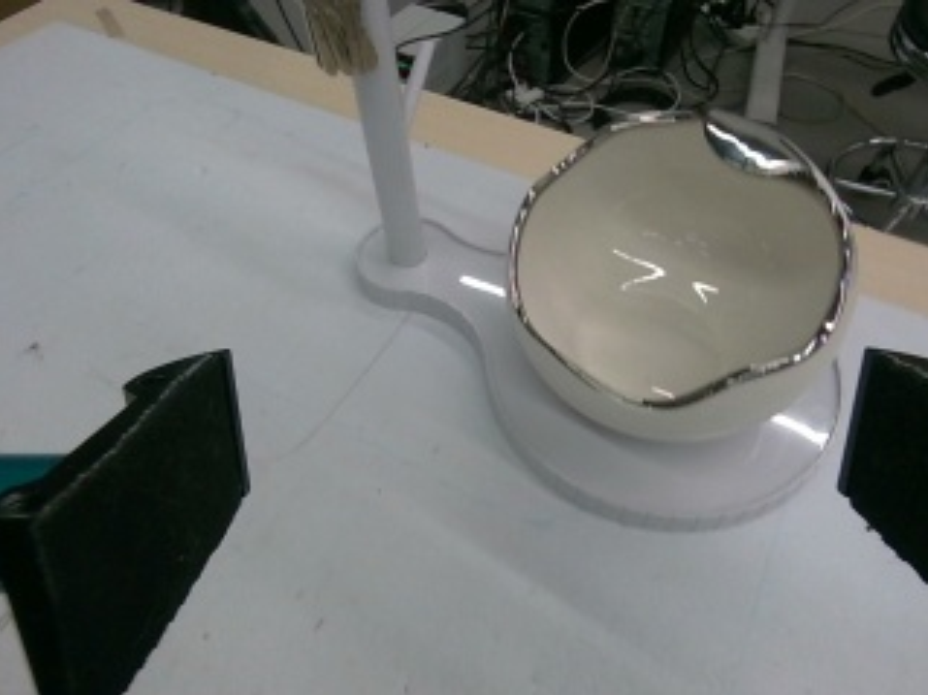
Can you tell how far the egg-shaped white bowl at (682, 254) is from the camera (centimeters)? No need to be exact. 30
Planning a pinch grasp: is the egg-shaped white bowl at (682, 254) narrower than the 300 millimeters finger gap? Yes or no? yes
